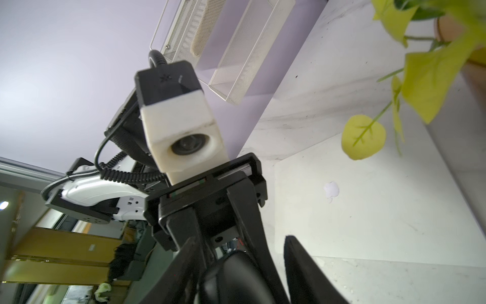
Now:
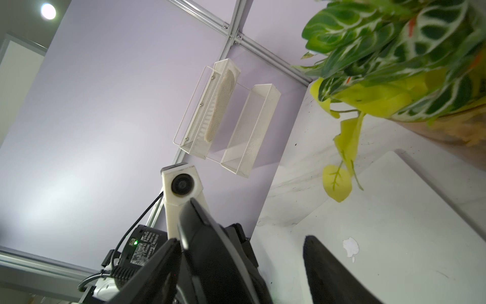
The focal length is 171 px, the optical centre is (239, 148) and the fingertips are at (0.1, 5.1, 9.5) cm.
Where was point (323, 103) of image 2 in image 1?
[399, 16]
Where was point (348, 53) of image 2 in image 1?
out of view
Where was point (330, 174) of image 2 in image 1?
[358, 127]
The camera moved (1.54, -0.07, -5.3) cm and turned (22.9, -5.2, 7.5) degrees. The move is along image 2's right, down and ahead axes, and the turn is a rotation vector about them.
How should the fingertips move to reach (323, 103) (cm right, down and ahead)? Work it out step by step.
In image 1: (399, 16)
Lens distortion: small
Without the rotation = (399, 16) rotated by (-22.9, 5.2, -7.5) degrees = (379, 81)
Shift in x = 379 - 323 = 56 px
Pixels from centre = 379 - 239 = 140 px
Depth = (focal length · move right - pixels from centre · move ahead) / shift = (171 · 1.54 - 140 · (-5.3)) / 56 = (263.34 - (-742)) / 56 = 1005.34 / 56 = 18.0 cm
Right of the camera ≈ 8.7 cm
Down from the camera ≈ -4.3 cm
Offset = (right, down, depth) - fingertips = (8.7, -4.3, 18.0) - (0.1, 5.1, 9.5) = (8.6, -9.4, 8.5) cm
Would closing now pinch that exact spot? no
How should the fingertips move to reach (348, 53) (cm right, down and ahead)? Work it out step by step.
In image 1: out of view, so can't triangulate
Depth by eye ≈ 13.7 cm
Right of the camera ≈ 8.7 cm
Down from the camera ≈ -7.1 cm
Offset = (right, down, depth) - fingertips = (8.7, -7.1, 13.7) - (0.1, 5.1, 9.5) = (8.6, -12.2, 4.2) cm
Would closing now pinch that exact spot? no
